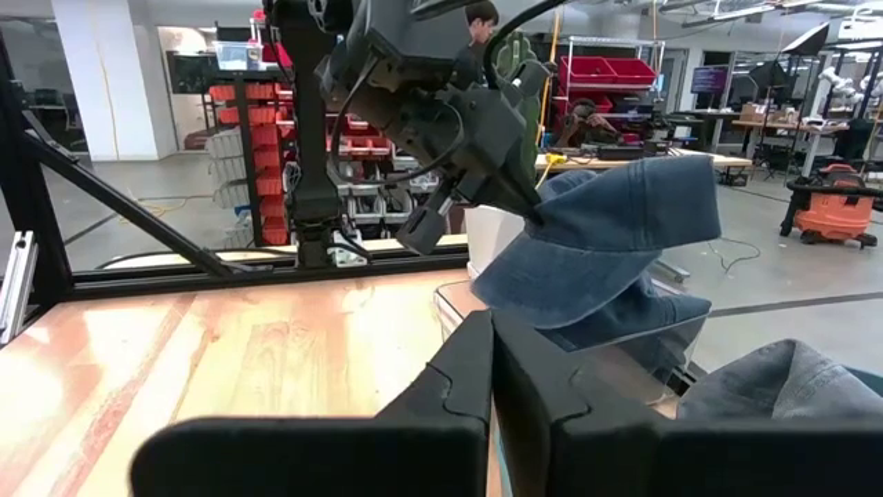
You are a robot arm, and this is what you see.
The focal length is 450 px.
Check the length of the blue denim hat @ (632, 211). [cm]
21.4
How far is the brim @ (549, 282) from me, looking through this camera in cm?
38.1
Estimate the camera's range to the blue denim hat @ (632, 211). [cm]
35.3
